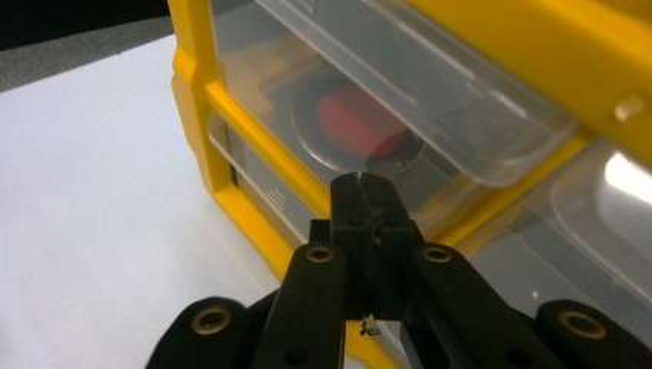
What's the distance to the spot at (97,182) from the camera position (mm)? approx. 246 millimeters
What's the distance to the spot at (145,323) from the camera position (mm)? approx. 204 millimeters
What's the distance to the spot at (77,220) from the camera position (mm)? approx. 230 millimeters
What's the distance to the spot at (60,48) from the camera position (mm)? approx. 1035 millimeters
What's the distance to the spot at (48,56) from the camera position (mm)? approx. 1016 millimeters
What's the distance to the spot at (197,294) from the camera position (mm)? approx. 218 millimeters
